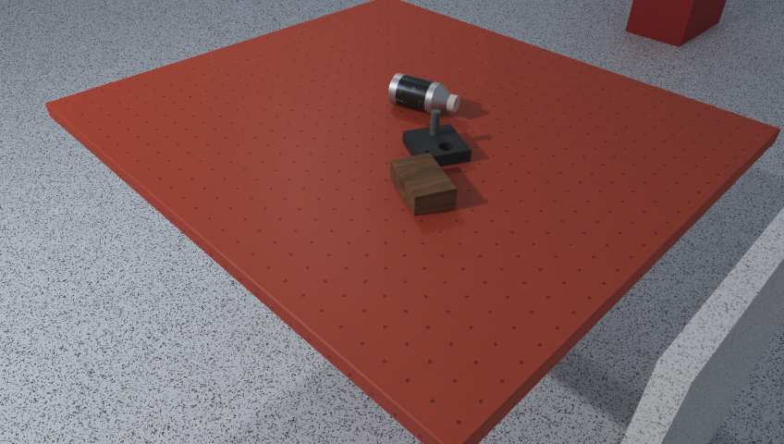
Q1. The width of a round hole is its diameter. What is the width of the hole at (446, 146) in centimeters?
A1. approx. 2.5 cm

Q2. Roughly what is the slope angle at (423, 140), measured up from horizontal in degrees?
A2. approx. 0°

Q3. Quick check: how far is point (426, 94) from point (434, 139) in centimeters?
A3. approx. 11.8 cm

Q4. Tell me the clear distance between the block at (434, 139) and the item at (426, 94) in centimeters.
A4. approx. 4.7 cm

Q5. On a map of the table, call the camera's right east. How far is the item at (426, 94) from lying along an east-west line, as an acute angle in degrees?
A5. approx. 29°

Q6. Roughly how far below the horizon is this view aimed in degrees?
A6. approx. 38°

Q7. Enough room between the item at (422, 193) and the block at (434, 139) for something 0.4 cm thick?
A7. yes

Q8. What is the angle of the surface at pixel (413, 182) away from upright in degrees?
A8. approx. 90°

